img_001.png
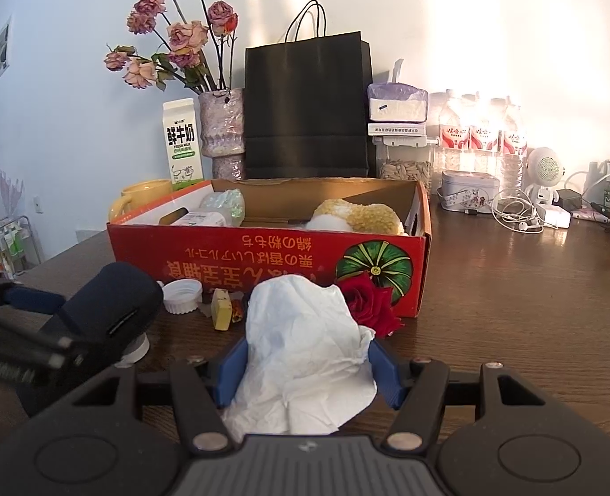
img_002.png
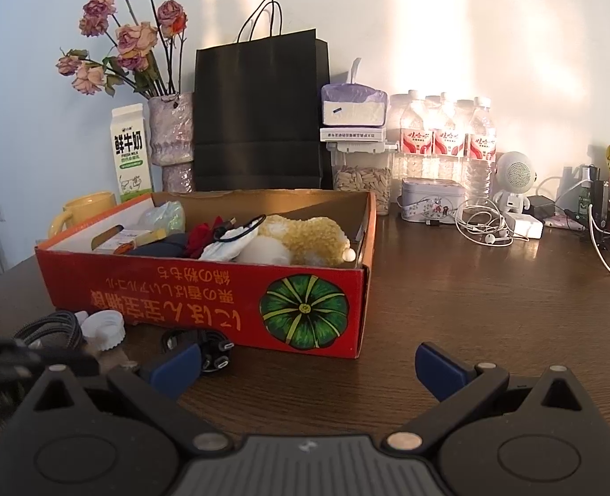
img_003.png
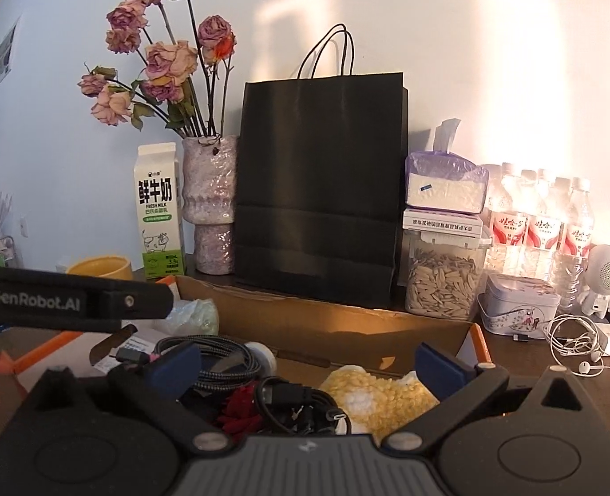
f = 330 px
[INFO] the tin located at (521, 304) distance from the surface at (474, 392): 37.3 centimeters.
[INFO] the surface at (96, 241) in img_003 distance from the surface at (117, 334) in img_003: 76.9 centimeters.
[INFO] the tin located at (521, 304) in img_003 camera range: 35.6 centimeters.
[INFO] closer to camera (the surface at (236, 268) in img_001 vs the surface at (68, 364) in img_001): The surface at (68, 364) in img_001.
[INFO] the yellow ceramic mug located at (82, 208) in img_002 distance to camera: 41.8 centimeters.
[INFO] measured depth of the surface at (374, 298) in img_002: 29.7 centimeters.
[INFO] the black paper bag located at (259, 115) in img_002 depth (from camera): 55.2 centimeters.
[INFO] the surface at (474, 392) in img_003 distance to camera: 7.0 centimeters.
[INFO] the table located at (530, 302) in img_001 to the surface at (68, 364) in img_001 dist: 36.0 centimeters.
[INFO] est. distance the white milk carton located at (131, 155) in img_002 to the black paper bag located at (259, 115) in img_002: 27.5 centimeters.
